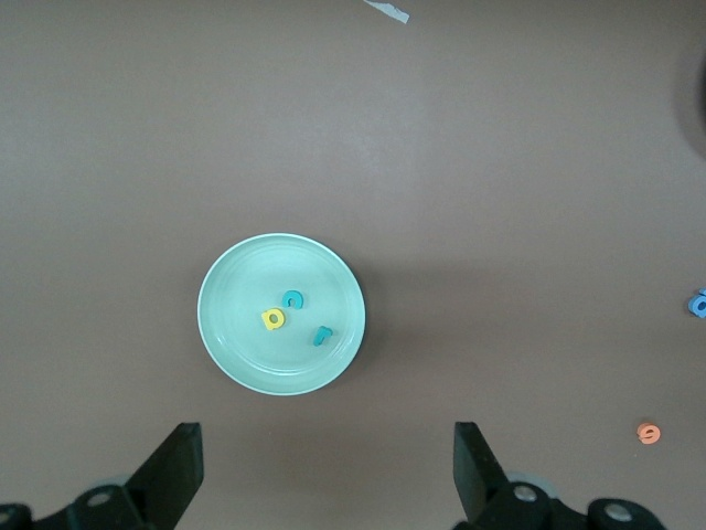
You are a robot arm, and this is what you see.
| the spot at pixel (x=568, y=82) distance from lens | 19 inches |
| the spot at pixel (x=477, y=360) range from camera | 21 inches |
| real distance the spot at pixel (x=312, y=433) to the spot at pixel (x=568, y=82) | 21 inches |
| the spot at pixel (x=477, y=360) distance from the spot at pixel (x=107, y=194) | 19 inches |
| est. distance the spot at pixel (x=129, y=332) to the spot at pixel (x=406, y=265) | 14 inches |
